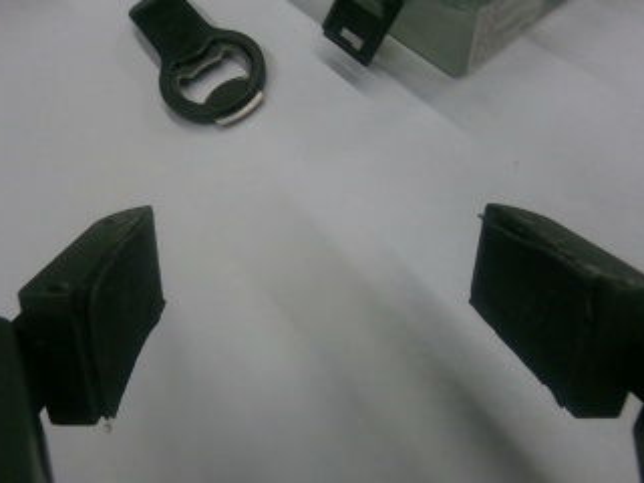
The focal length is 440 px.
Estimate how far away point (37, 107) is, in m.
0.21
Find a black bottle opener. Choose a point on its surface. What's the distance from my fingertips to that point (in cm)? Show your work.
Where the fingertips would meet: at (319, 266), depth ≈ 11.2 cm
Black bottle opener: at (192, 45), depth ≈ 18.9 cm
Ahead = object depth − fingertip depth = 18.9 − 11.2 = 7.7 cm
Right of the fingertips ≈ -4.9 cm
Down from the fingertips ≈ -9.1 cm
Straight-line distance = √(ahead² + right² + down²) = √(7.7² + (-4.9)² + (-9.1)²) = 12.9 cm
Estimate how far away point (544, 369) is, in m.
0.08
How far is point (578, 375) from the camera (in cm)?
7.1
